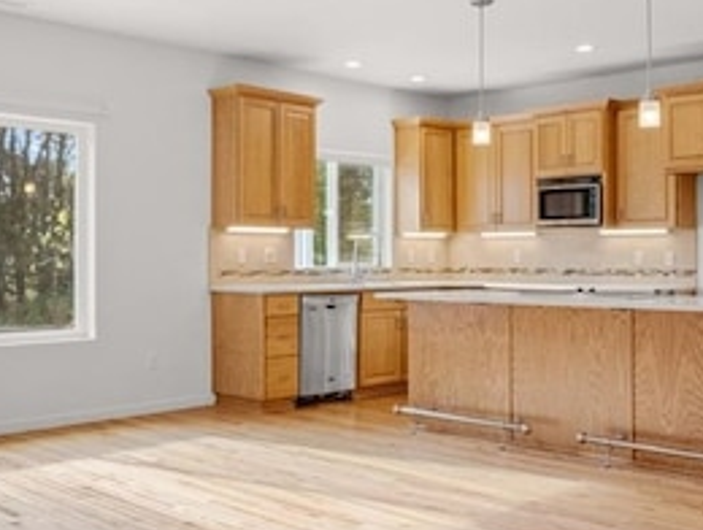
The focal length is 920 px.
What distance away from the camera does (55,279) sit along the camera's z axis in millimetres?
6348

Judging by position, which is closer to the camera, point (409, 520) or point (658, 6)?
point (409, 520)

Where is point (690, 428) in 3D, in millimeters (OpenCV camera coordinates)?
(1744, 839, 4685)

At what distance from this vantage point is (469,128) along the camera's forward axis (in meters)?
8.67

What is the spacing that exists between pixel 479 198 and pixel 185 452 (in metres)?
4.12

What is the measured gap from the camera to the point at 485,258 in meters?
8.80

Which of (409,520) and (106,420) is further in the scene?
(106,420)

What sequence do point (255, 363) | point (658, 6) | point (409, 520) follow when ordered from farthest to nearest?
point (255, 363), point (658, 6), point (409, 520)

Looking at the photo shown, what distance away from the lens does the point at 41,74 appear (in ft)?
20.1

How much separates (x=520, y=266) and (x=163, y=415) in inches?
143

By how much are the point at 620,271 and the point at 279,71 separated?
3.34 m

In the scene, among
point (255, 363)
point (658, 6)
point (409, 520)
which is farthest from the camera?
point (255, 363)

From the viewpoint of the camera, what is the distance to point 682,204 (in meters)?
7.21

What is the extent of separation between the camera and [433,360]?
590 cm

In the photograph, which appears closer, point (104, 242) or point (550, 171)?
point (104, 242)

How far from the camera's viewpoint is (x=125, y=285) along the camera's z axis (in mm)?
6553

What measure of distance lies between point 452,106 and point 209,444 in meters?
4.85

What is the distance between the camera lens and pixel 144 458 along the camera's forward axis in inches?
206

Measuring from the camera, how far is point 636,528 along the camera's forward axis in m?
3.78

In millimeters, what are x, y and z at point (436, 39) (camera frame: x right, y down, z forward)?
(621, -1629, 6639)

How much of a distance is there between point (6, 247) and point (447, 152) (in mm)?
4175

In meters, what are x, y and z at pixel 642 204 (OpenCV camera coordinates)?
(2.34, -0.49, 7.34)

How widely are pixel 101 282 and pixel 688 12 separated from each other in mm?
4281
